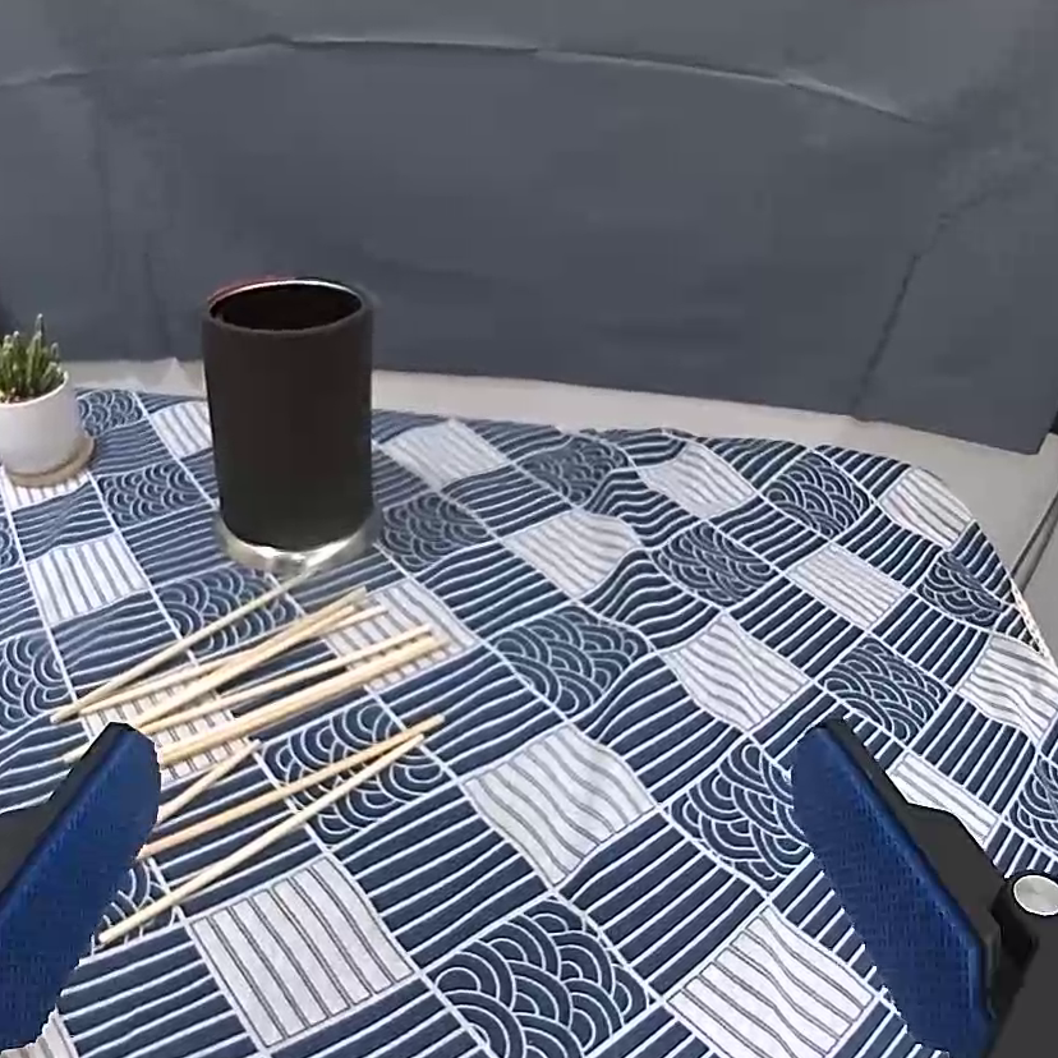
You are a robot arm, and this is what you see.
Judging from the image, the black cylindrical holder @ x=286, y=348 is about 189 millimeters long.
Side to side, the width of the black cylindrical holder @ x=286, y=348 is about 97 millimeters.
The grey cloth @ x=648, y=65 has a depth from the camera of 547 millimeters.
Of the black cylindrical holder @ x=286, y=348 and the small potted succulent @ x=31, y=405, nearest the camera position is the black cylindrical holder.
